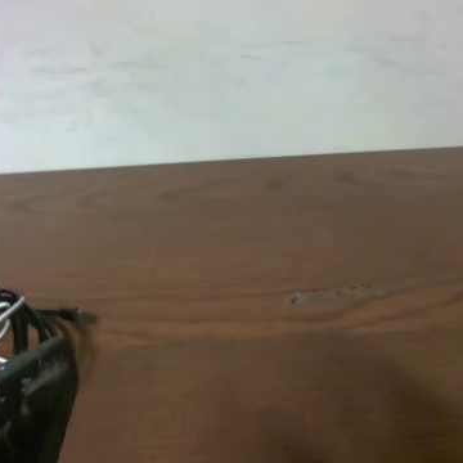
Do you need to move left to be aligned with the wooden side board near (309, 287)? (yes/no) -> No
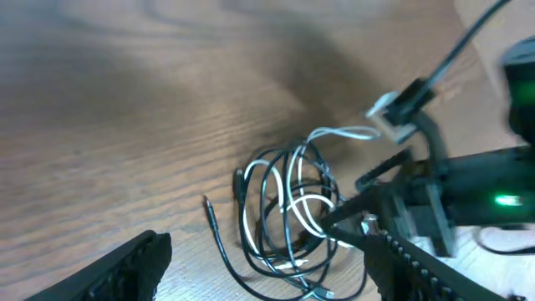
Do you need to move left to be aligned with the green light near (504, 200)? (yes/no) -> No
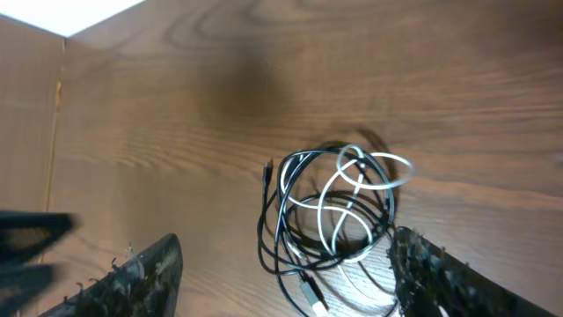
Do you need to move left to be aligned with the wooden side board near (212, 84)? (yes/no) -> Yes
